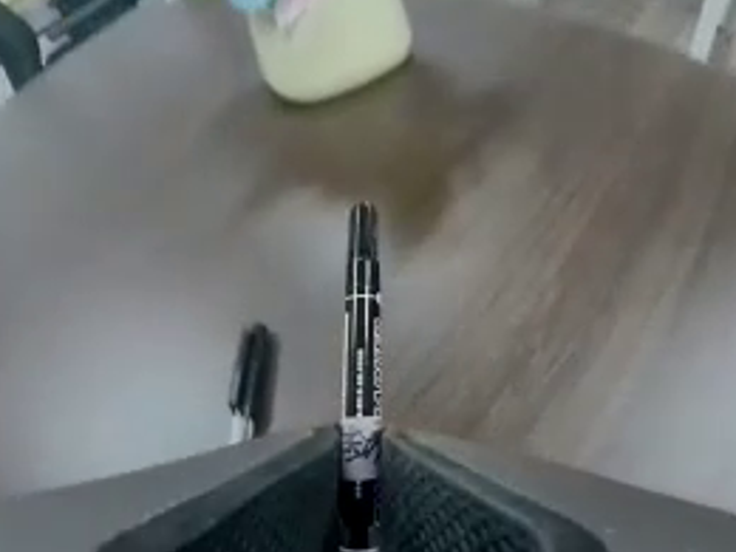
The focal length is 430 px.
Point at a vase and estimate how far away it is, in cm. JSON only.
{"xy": [352, 35], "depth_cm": 29.5}
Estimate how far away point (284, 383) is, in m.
0.198
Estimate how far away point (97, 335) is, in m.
0.233
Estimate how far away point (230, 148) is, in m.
0.312
